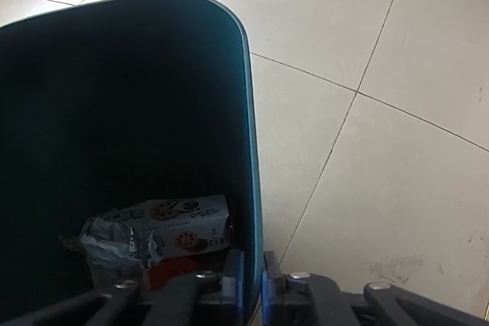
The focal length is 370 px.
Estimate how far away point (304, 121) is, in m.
0.512
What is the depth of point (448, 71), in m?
0.562
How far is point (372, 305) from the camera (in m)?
0.085
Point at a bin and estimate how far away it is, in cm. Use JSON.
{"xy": [70, 115], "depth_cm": 25.5}
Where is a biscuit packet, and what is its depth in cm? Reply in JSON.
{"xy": [122, 242], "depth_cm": 34.3}
